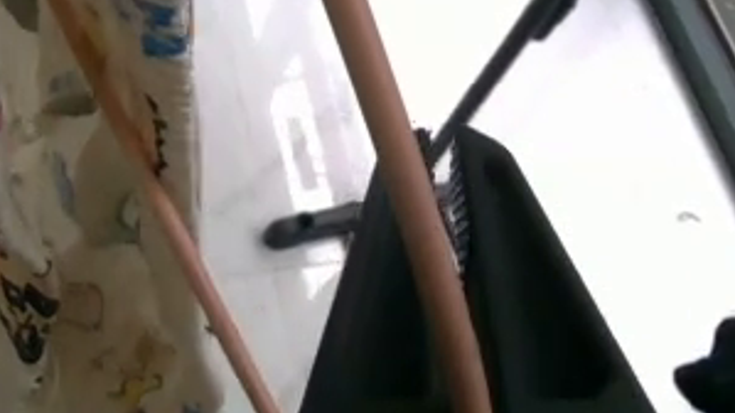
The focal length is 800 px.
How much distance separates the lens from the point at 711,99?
1519 mm

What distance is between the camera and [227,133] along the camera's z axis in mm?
1203

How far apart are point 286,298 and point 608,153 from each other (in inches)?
26.38

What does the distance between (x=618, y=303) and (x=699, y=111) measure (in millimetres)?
492

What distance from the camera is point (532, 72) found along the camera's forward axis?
1.464 metres

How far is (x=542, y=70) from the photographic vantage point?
1.476 meters

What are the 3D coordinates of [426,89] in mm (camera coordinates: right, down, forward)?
(103, -203, 1366)

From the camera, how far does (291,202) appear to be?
119.6 cm

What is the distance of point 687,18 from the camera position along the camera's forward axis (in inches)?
62.02

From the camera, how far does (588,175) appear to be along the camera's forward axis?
1398mm

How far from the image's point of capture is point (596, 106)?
147.7 cm

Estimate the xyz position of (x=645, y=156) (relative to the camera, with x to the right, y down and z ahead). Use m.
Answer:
(0.515, -0.095, 1.462)

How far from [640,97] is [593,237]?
1.154ft

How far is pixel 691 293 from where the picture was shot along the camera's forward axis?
135.9 centimetres

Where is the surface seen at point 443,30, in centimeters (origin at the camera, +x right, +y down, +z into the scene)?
(13.9, -32.0, 142.7)
